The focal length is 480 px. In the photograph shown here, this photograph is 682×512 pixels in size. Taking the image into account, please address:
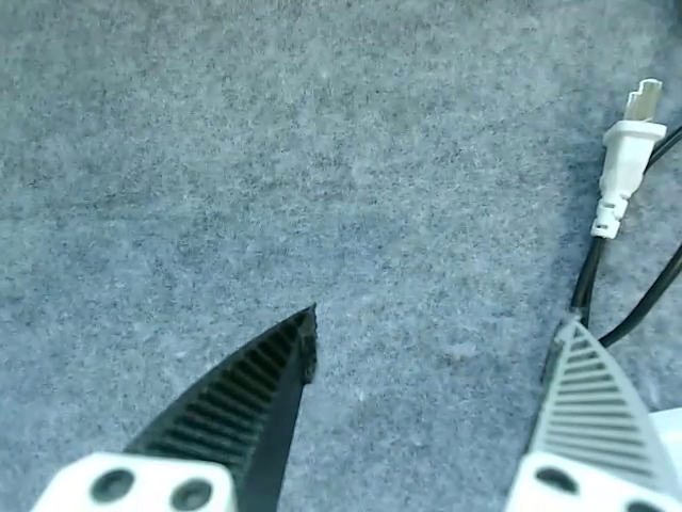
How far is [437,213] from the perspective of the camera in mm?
183

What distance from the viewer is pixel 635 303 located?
171mm

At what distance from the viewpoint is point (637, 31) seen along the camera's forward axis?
0.178 metres

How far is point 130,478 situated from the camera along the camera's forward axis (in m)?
0.074

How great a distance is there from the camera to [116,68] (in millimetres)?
206

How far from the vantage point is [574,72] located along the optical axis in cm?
18.0

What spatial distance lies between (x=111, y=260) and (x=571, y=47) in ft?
0.651

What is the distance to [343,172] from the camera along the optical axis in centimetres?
18.9

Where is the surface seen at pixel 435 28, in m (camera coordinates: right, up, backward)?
(0.037, 0.089, -0.188)

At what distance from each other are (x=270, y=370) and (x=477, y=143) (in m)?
0.123

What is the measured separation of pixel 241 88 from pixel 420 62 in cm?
7.3

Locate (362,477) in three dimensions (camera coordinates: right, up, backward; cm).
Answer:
(0.9, -8.2, -18.0)

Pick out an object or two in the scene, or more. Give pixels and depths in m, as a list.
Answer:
- loose plug (623,150): 0.161 m

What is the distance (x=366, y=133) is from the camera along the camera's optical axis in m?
0.189

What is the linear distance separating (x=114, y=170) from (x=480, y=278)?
0.507 ft
